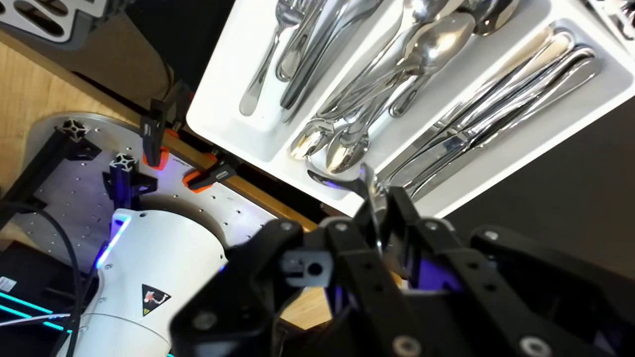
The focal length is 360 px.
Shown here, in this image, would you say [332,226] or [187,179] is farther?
[187,179]

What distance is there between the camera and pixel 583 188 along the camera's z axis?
1.319 feet

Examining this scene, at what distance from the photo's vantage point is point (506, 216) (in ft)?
1.480

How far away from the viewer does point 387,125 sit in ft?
1.239

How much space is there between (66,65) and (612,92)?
0.546 m

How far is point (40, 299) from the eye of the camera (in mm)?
674

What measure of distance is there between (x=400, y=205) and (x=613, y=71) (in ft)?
0.839

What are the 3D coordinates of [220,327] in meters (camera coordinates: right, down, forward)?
(-0.023, 0.034, 0.083)

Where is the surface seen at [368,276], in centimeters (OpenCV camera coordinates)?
(1.3, 2.5, 9.3)

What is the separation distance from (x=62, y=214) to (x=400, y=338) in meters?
0.673

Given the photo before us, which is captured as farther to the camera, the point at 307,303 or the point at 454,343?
the point at 307,303

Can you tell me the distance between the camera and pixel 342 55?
314 millimetres

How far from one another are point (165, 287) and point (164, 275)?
0.014m

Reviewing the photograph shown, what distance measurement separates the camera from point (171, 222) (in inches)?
19.11

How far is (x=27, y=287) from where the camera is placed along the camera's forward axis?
0.670 meters

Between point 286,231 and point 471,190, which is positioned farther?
point 471,190

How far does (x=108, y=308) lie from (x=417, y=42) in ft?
1.407

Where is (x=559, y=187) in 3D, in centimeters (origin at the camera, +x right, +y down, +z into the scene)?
(26.8, 0.9, 40.6)

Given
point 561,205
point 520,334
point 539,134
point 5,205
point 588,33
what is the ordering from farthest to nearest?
point 5,205
point 561,205
point 539,134
point 588,33
point 520,334

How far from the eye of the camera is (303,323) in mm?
113

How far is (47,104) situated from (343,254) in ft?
1.579

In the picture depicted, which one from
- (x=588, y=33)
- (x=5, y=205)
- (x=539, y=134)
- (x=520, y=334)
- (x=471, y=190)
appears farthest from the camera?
(x=5, y=205)

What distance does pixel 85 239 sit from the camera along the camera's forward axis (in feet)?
2.077
